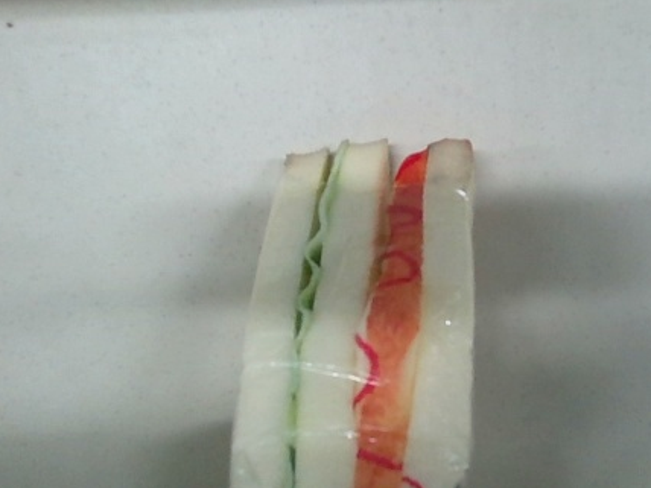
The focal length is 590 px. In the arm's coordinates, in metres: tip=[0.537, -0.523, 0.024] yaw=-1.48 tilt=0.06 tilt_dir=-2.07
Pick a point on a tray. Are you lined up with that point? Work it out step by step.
Tray: at (648, 129)
Spot straight below the gripper: (364, 432)
Gap right in the image: about 0.082 m
Gap up in the image: about 0.090 m
Image right, in the arm's axes = (cos(yaw), sin(yaw)) = (cos(-1.48), sin(-1.48)) = (0.091, -0.996)
Image up, in the arm's axes = (-sin(yaw), cos(yaw)) = (0.996, 0.091)
Move = gap right * image right + gap up * image up = 0.082 * (0.091, -0.996) + 0.090 * (0.996, 0.091) = (0.097, -0.073) m
Goal = tip + move = (0.537, -0.523) + (0.097, -0.073) = (0.634, -0.596) m
Length of the move = sqrt(0.097^2 + (-0.073)^2) = 0.121 m
Lined up (within 0.02 m)? 0.121 >= 0.02, so no
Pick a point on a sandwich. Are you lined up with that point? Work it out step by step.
Sandwich: at (367, 389)
Spot straight below the gripper: (364, 432)
Gap right in the image: about 0.003 m
Gap up in the image: about 0.039 m
Image right, in the arm's axes = (cos(yaw), sin(yaw)) = (cos(-1.48), sin(-1.48)) = (0.091, -0.996)
Image up, in the arm's axes = (-sin(yaw), cos(yaw)) = (0.996, 0.091)
Move = gap right * image right + gap up * image up = 0.003 * (0.091, -0.996) + 0.039 * (0.996, 0.091) = (0.039, 0.001) m
Goal = tip + move = (0.537, -0.523) + (0.039, 0.001) = (0.576, -0.522) m
Length of the move = sqrt(0.039^2 + 0.001^2) = 0.039 m
Lined up (within 0.02 m)? 0.039 >= 0.02, so no
